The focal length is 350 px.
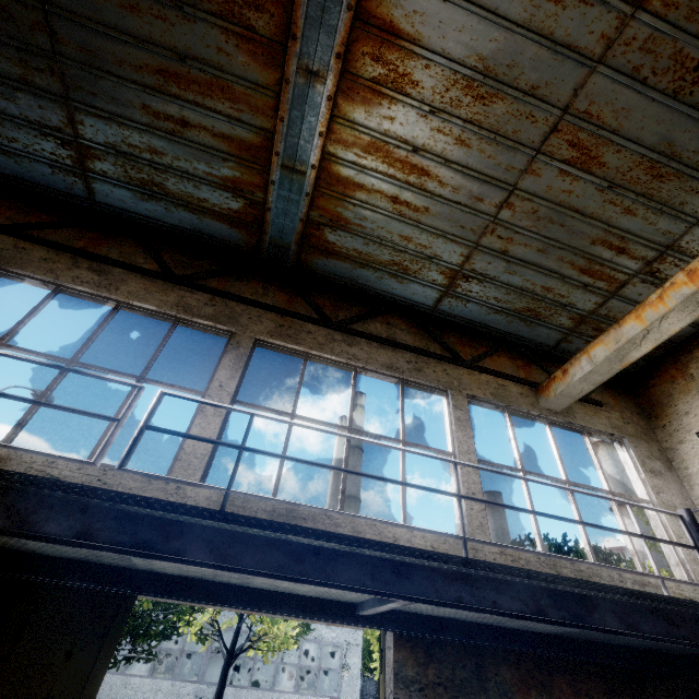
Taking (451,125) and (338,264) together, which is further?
(338,264)

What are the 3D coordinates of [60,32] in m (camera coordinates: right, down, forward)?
(-4.04, -4.43, 4.88)

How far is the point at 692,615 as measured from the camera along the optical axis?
2.57 m

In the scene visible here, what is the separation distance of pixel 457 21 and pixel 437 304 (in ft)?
15.2

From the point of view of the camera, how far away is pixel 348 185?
6117 millimetres

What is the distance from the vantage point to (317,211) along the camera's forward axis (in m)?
6.53

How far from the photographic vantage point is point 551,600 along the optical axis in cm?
233

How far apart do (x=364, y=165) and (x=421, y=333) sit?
11.3 ft

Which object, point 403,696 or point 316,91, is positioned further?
point 316,91

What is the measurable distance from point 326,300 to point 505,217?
3.66m

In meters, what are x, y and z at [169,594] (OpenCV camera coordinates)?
(-1.70, 2.32, 3.30)

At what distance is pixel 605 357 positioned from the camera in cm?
602

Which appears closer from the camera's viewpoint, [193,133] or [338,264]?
[193,133]

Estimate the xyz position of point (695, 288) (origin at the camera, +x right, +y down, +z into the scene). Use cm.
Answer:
(488, -85, 493)

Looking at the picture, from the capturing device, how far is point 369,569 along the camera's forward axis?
212 cm

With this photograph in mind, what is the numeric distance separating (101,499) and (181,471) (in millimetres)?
2737

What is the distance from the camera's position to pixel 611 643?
4.24 m

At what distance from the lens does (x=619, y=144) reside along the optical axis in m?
5.24

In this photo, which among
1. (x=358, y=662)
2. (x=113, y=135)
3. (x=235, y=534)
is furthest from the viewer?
(x=358, y=662)

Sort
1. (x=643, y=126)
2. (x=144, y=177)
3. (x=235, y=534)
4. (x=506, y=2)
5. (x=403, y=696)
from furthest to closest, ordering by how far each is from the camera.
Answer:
1. (x=144, y=177)
2. (x=643, y=126)
3. (x=506, y=2)
4. (x=403, y=696)
5. (x=235, y=534)

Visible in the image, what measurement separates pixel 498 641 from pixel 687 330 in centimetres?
765

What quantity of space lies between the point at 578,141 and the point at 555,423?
506 cm

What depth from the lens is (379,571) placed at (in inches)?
83.7
